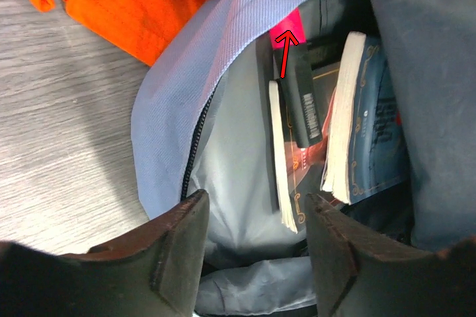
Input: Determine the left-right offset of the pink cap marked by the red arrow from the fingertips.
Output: 2.2 cm to the right
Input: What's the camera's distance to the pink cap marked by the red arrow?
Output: ~19.1 cm
